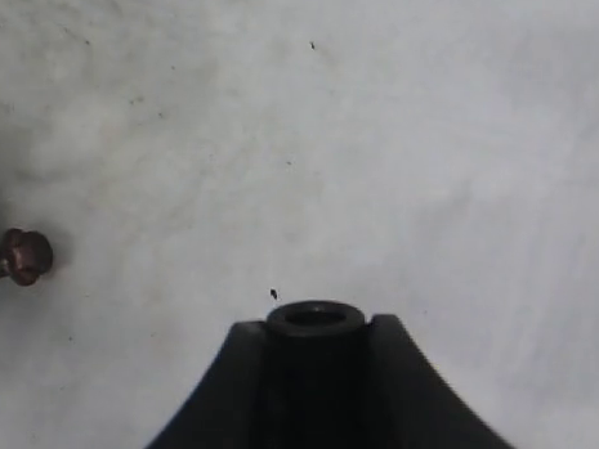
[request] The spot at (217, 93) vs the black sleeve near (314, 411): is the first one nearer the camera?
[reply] no
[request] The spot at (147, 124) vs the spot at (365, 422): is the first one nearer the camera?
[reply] no
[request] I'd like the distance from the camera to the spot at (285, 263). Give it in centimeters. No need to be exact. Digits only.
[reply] 22
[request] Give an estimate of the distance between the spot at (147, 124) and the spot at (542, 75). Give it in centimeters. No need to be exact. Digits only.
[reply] 14
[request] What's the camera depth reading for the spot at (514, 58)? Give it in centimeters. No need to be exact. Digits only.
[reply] 22
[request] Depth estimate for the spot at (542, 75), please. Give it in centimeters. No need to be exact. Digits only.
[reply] 21
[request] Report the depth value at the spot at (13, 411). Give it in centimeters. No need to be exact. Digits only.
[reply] 22
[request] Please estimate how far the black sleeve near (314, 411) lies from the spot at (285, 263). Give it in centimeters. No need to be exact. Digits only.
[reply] 12
